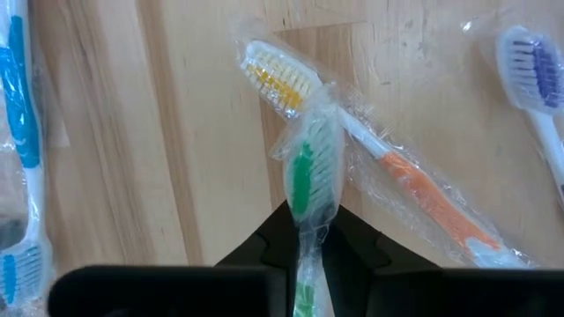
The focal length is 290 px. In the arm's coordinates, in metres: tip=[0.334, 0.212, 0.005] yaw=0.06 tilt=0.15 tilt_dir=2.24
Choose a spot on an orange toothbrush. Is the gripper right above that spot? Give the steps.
Orange toothbrush: at (387, 158)
Where the gripper would land: (309, 195)
Offset right in the picture ~ 0.031 m
Offset up in the picture ~ 0.016 m
Picture right, in the arm's axes = (cos(yaw), sin(yaw)) = (cos(0.06), sin(0.06)) = (0.998, 0.060)
Picture up, in the arm's axes = (-sin(yaw), cos(yaw)) = (-0.060, 0.998)
Move = offset right * picture right + offset up * picture up = 0.031 * (0.998, 0.060) + 0.016 * (-0.060, 0.998) = (0.030, 0.018) m
New position = tip + move = (0.334, 0.212) + (0.030, 0.018) = (0.364, 0.230) m
Length of the move = sqrt(0.030**2 + 0.018**2) = 0.035 m
Lined up (within 0.02 m)? 0.035 >= 0.02, so no
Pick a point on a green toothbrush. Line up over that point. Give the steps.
Green toothbrush: at (303, 180)
Where the gripper would land: (309, 195)
Offset right in the picture ~ -0.002 m
Offset up in the picture ~ 0.017 m
Picture right, in the arm's axes = (cos(yaw), sin(yaw)) = (cos(0.06), sin(0.06)) = (0.998, 0.060)
Picture up, in the arm's axes = (-sin(yaw), cos(yaw)) = (-0.060, 0.998)
Move = offset right * picture right + offset up * picture up = -0.002 * (0.998, 0.060) + 0.017 * (-0.060, 0.998) = (-0.003, 0.017) m
New position = tip + move = (0.334, 0.212) + (-0.003, 0.017) = (0.331, 0.229) m
Length of the move = sqrt((-0.003)**2 + 0.017**2) = 0.017 m
Already lined up (within 0.02 m)? 0.017 < 0.02, so yes
